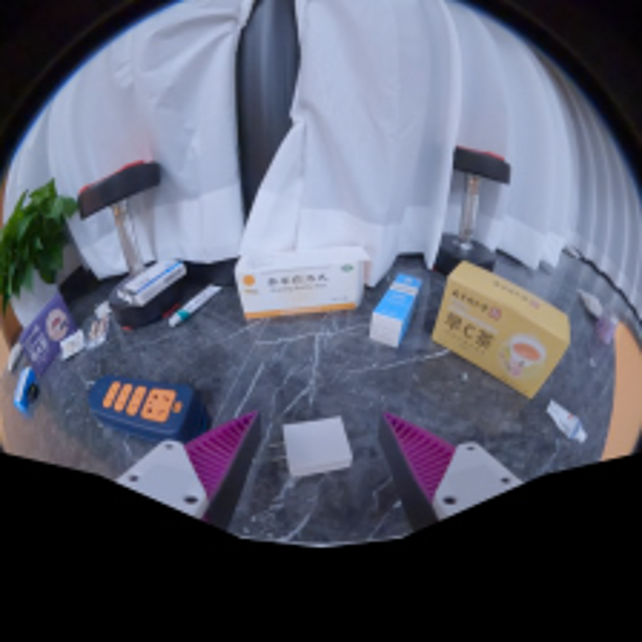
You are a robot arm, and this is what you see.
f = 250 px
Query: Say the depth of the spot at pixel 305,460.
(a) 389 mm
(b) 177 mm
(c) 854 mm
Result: b
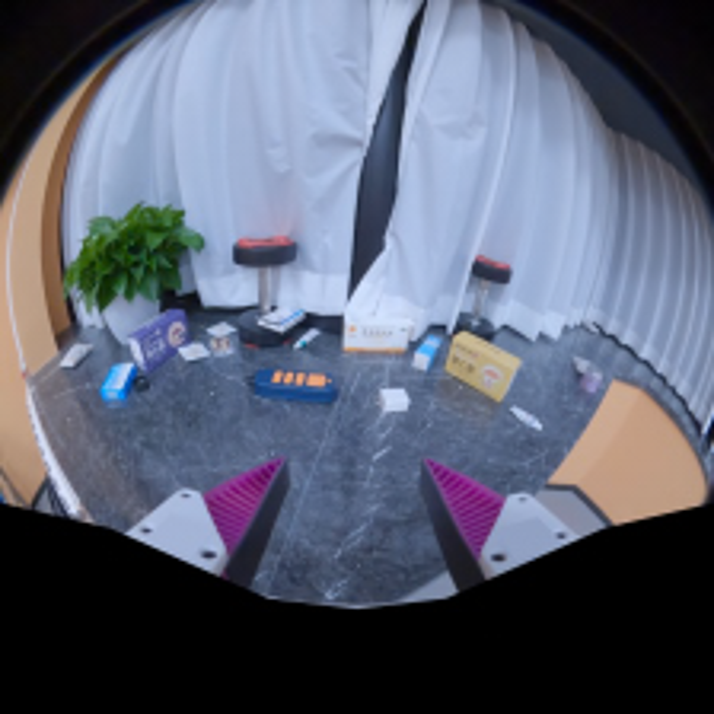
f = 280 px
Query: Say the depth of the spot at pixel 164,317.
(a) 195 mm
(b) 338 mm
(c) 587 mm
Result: c
